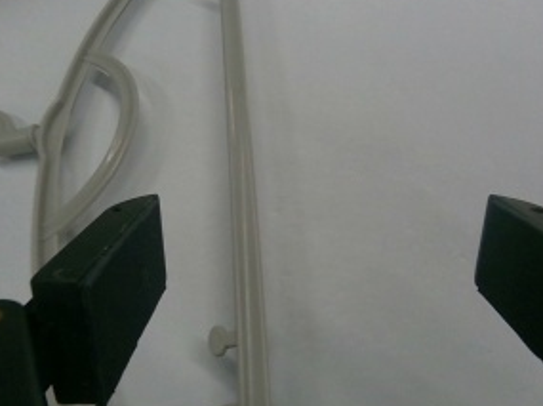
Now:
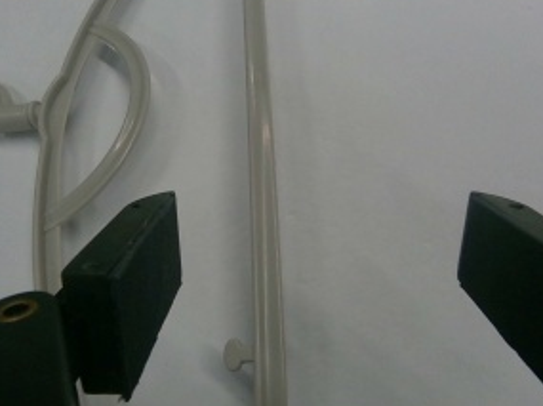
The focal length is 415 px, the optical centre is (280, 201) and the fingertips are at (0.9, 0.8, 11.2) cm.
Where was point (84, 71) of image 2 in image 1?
[80, 96]
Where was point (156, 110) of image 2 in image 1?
[146, 124]
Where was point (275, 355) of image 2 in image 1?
[256, 342]
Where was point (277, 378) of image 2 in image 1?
[259, 364]
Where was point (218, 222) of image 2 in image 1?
[205, 222]
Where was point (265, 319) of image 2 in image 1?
[248, 307]
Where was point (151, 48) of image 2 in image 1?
[140, 70]
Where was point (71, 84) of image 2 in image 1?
[67, 108]
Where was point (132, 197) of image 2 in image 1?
[115, 201]
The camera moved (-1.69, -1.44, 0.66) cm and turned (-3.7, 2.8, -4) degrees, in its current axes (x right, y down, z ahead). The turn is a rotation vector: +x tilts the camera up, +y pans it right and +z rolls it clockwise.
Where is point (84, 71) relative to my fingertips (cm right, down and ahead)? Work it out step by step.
Same point in image 1: (80, 96)
Lens distortion: small
Without the rotation = (80, 96) rotated by (3.7, -2.8, 4) degrees = (59, 49)
Disparity in x = 59 − 84 = -25 px
Pixels from centre = 59 − 280 = -221 px
Depth = (focal length × move right − pixels from centre × move ahead) / disparity = (415 × (-1.69) − (-221) × 0.66) / (-25) = (-701.35 − (-145.86)) / (-25) = -555.49 / (-25) = 22.2 cm
Right of the camera = (x − centre x) × depth / focal length = (84 − 280) × 22.2 / 415 = -10.5 cm
Down from the camera = (y − centre y) × depth / focal length = (71 − 201) × 22.2 / 415 = -7.0 cm
From the fingertips = (right, down, depth) − fingertips = (-10.5, -7.0, 22.2) − (0.9, 0.8, 11.2) = (-11.4, -7.8, 11.0) cm
Between the fingers? no
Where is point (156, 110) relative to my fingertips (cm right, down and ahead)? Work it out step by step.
Same point in image 1: (146, 124)
Lens distortion: small
Without the rotation = (146, 124) rotated by (3.7, -2.8, 4) degrees = (128, 84)
Disparity in x = 128 − 156 = -28 px
Pixels from centre = 128 − 280 = -152 px
Depth = (focal length × move right − pixels from centre × move ahead) / disparity = (415 × (-1.69) − (-152) × 0.66) / (-28) = (-701.35 − (-100.32)) / (-28) = -601.03 / (-28) = 21.5 cm
Right of the camera = (x − centre x) × depth / focal length = (156 − 280) × 21.5 / 415 = -6.4 cm
Down from the camera = (y − centre y) × depth / focal length = (110 − 201) × 21.5 / 415 = -4.7 cm
From the fingertips = (right, down, depth) − fingertips = (-6.4, -4.7, 21.5) − (0.9, 0.8, 11.2) = (-7.3, -5.5, 10.3) cm
Between the fingers? no
